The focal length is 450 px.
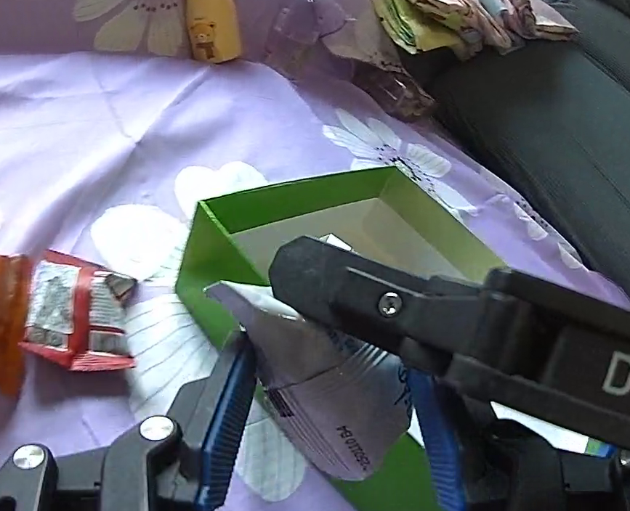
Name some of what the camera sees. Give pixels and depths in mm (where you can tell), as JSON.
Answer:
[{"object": "bed sheet", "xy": [48, 136], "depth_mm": 311}, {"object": "water bottle", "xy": [299, 17]}, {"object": "open box", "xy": [222, 252], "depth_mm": 222}, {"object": "small flask", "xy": [213, 17], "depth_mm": 508}]

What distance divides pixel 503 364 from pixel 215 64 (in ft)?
1.875

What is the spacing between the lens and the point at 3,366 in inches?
6.89

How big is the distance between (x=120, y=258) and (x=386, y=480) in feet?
0.677

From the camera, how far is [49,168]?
28.9 cm

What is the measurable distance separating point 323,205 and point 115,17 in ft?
1.285

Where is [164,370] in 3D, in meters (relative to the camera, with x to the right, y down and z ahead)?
(-0.083, 0.064, 0.230)

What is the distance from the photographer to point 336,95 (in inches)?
25.60

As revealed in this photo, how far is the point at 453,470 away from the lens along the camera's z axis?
0.074m

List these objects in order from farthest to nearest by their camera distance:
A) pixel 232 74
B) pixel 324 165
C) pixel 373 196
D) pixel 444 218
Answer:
pixel 232 74, pixel 324 165, pixel 373 196, pixel 444 218

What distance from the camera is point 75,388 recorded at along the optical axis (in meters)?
0.198

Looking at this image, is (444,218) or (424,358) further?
(444,218)

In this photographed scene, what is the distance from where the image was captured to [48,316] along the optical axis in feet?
0.669

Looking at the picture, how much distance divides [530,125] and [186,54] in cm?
62.4

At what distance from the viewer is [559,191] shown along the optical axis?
2.326 ft

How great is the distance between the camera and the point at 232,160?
39.8 centimetres

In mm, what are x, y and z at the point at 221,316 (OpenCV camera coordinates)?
(-51, 33, 238)

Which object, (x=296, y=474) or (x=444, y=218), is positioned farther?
(x=444, y=218)
